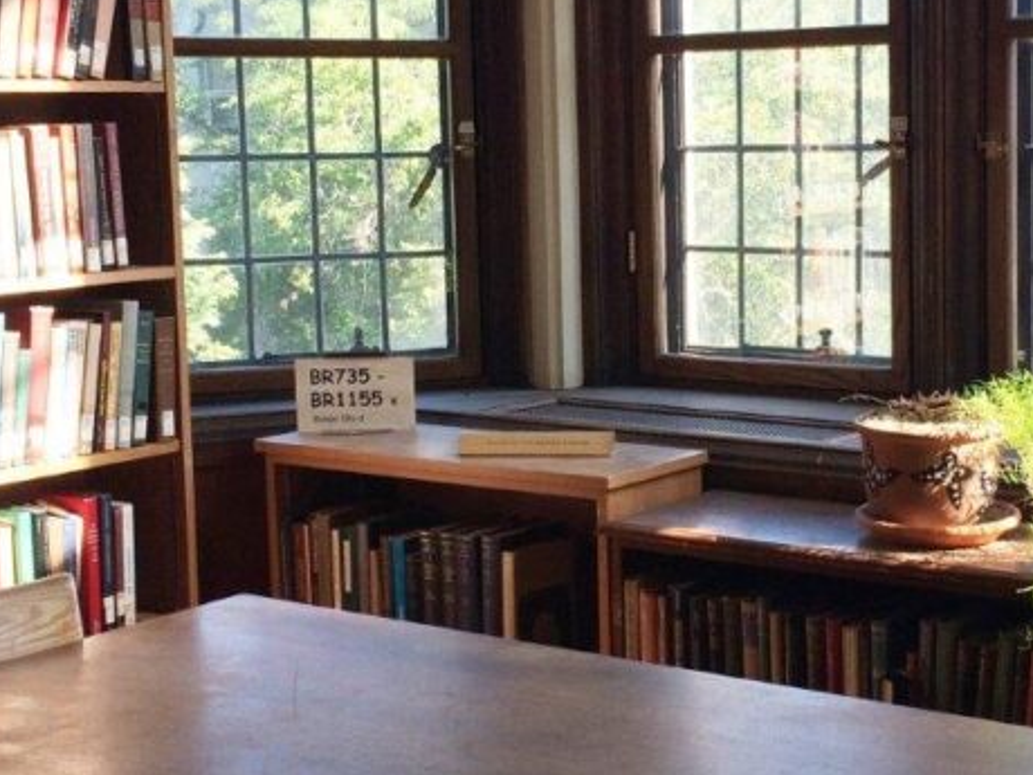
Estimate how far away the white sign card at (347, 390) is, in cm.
373.8
